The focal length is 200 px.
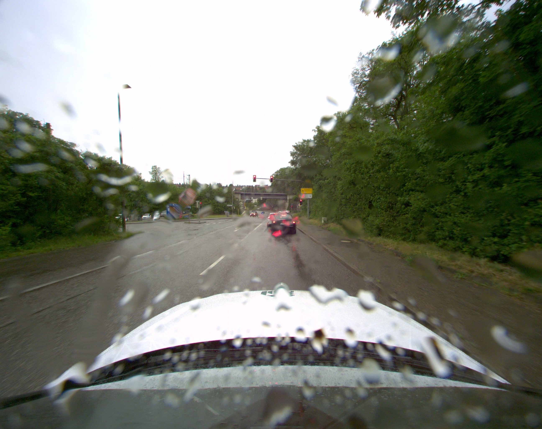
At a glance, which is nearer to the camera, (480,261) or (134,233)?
(480,261)

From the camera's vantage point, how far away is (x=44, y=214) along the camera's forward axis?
35.8 ft

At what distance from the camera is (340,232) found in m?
13.3

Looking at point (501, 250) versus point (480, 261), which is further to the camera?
point (480, 261)

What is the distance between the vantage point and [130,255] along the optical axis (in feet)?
23.1

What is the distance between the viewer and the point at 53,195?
1141cm

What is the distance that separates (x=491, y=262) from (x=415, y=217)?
3.09 m

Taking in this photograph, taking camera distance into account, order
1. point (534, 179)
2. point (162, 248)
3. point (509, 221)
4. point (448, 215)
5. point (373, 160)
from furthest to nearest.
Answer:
point (373, 160) → point (162, 248) → point (448, 215) → point (509, 221) → point (534, 179)

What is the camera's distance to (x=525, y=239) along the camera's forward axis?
411cm

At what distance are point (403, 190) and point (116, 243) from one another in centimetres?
1324

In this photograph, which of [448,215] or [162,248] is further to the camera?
[162,248]

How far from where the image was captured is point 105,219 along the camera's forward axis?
12272 millimetres

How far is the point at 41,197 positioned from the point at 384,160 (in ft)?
54.7

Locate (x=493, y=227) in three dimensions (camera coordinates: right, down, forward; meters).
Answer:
(5.22, 0.33, 4.84)

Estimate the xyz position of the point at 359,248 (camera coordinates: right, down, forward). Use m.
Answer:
(3.16, 1.31, 7.54)

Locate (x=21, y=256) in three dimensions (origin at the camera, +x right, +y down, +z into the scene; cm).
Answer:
(-915, 155, 732)

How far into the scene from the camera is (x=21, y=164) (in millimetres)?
9074

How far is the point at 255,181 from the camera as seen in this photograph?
29.1 meters

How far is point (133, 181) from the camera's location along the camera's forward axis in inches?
527

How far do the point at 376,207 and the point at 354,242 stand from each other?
2547 mm

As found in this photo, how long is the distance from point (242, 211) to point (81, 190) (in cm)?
6859

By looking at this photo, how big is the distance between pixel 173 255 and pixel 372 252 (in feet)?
22.8

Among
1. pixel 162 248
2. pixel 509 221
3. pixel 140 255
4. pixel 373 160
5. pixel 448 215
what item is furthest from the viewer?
pixel 373 160
